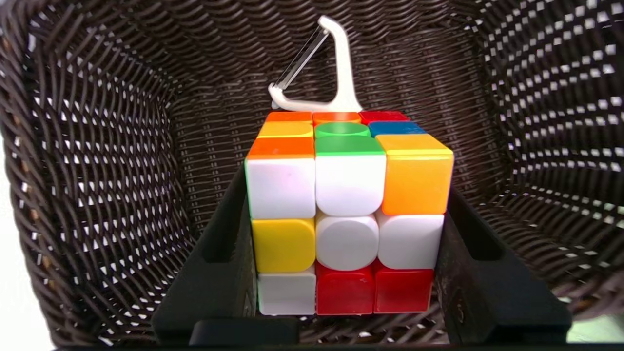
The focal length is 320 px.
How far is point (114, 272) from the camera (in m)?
0.174
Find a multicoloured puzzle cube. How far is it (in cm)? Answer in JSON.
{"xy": [349, 171], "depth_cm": 9.2}
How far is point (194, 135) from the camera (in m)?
0.239
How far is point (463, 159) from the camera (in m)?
0.219
